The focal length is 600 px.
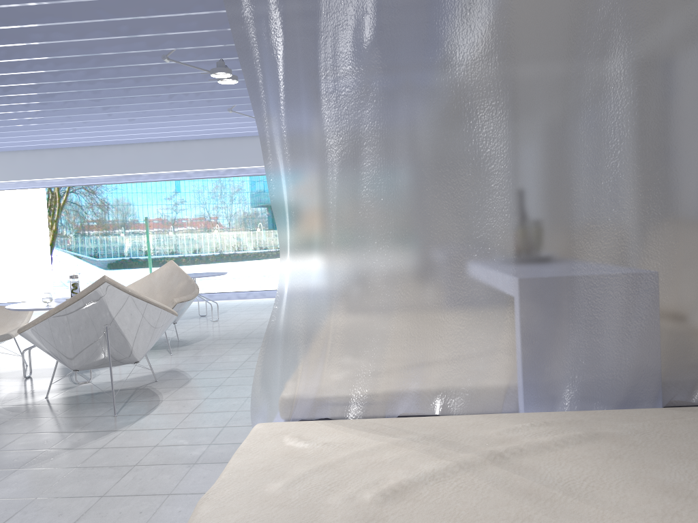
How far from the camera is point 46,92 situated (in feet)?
19.5

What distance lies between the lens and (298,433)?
1.57 meters

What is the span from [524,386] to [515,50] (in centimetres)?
97

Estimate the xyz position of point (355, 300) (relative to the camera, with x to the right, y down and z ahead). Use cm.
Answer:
(2, 12, 181)

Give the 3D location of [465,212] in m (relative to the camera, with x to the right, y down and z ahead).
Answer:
(0.34, -0.15, 1.78)

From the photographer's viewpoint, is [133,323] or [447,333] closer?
[447,333]

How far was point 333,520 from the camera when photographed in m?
1.06

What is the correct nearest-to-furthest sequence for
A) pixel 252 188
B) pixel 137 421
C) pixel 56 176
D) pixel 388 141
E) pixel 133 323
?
pixel 388 141 → pixel 137 421 → pixel 133 323 → pixel 56 176 → pixel 252 188

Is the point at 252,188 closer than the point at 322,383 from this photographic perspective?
No

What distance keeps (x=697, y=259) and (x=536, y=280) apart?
1.55ft

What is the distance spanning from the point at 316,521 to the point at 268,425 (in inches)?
24.0

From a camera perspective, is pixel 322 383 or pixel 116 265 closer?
pixel 322 383

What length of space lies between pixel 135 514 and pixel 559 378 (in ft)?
4.80

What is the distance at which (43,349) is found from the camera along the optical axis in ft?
11.2

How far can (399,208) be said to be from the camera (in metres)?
1.76

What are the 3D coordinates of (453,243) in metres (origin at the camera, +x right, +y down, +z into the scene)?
(0.31, -0.05, 1.80)

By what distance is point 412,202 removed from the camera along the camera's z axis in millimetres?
1764

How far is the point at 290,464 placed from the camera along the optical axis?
134cm

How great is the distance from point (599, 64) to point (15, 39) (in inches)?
172

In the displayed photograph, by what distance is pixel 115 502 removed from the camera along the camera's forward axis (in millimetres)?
2146

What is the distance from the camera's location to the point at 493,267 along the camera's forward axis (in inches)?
69.0

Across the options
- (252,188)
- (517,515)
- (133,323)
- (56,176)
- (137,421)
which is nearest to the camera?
(517,515)

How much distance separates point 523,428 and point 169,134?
8.15 m
